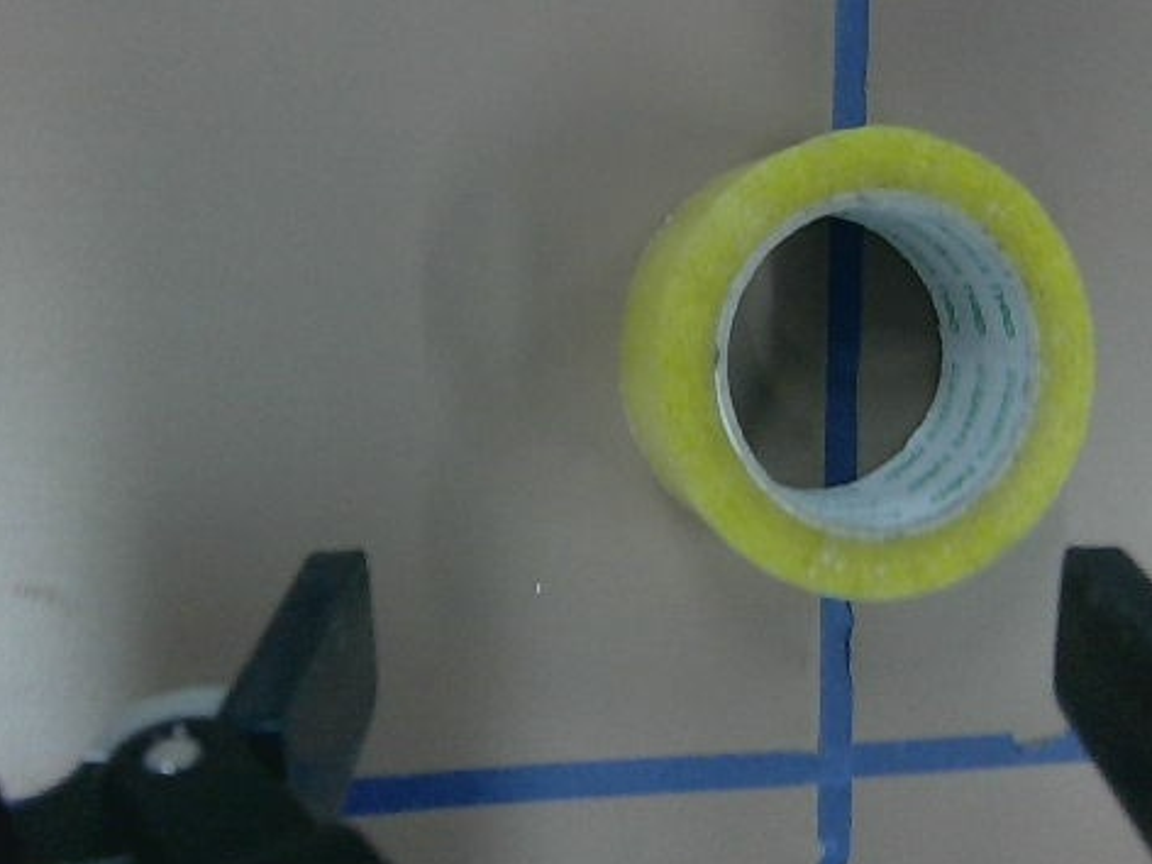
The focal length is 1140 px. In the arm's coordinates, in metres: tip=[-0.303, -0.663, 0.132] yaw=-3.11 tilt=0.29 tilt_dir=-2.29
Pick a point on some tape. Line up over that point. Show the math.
Tape: at (933, 513)
Going straight down, the gripper lands at: (574, 451)
Offset right in the image: about 0.081 m
Offset up in the image: about -0.013 m
Image right, in the arm's axes = (cos(yaw), sin(yaw)) = (cos(-3.11), sin(-3.11)) = (-1.000, -0.032)
Image up, in the arm's axes = (-sin(yaw), cos(yaw)) = (0.032, -1.000)
Move = offset right * image right + offset up * image up = 0.081 * (-1.000, -0.032) + (-0.013) * (0.032, -1.000) = (-0.081, 0.010) m
New position = tip + move = (-0.303, -0.663) + (-0.081, 0.010) = (-0.384, -0.653) m
Distance to move = sqrt((-0.081)^2 + 0.010^2) = 0.082 m
Lined up before moving (within 0.02 m)? 0.082 >= 0.02, so no
